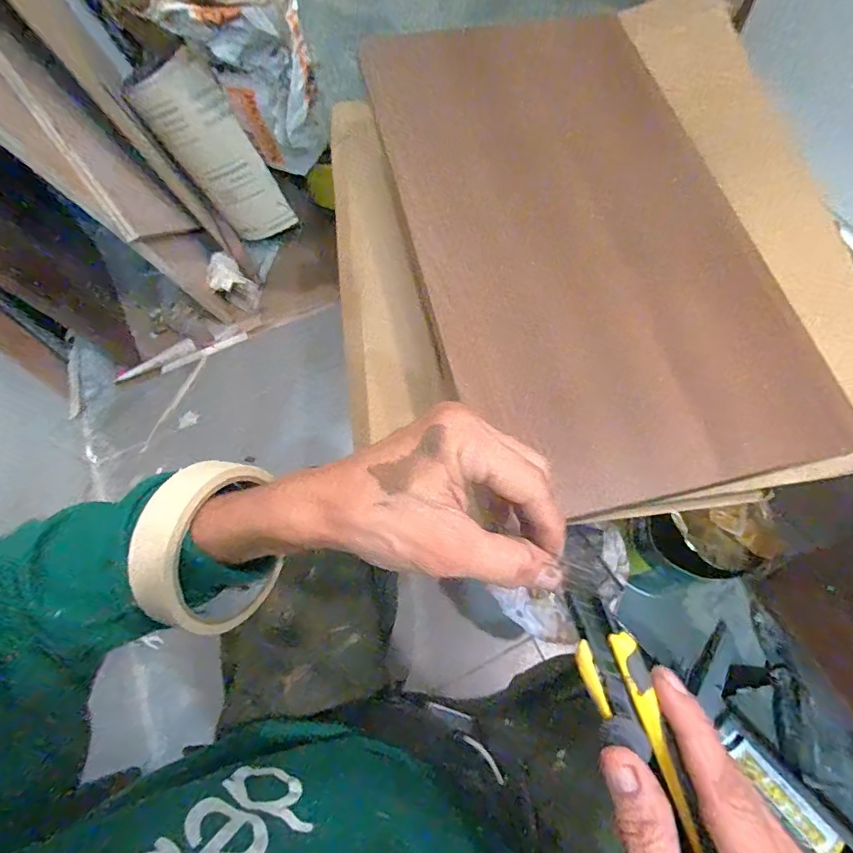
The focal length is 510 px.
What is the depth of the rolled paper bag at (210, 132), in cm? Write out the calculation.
Endpoints: (158, 64), (262, 240)
True size ≈ 40.1 cm
Apparent size = √((262 − 158)² + (240 − 64)²) = 204 px
Depth = focal length × true size / apparent size = 510 × 40.1 / 204 = 100.2 cm
